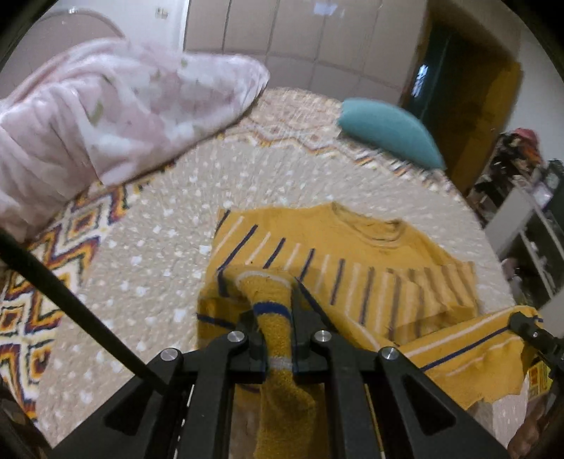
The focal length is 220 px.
- How far does the teal pillow at column 388, row 132 lie from the point of view of this shot? A rough figure will do.
- 59cm
- Pixel column 279, row 218 from pixel column 110, row 318, distance? A rough figure will do.
- 26cm
- Could you work out the distance between the teal pillow at column 388, row 132 and the dotted bedspread at column 155, row 254? A rough figure will do.
- 73cm
- Distance between the pink quilt at column 116, row 117 and the yellow striped sweater at column 353, row 247 please
A rough figure will do.
- 46cm
- Which object, pixel column 234, row 70 or the yellow striped sweater at column 353, row 247, has more distance to the camera?
- Pixel column 234, row 70
- Give me the range from the camera to the pink quilt at column 116, row 117. A rough figure will do.
- 26cm
- How far does the camera sit from the dotted bedspread at column 155, row 254? A rough figure will do.
- 25cm
- How far is pixel column 110, row 318 from where the picture was taken? A rough figure will do.
- 18cm
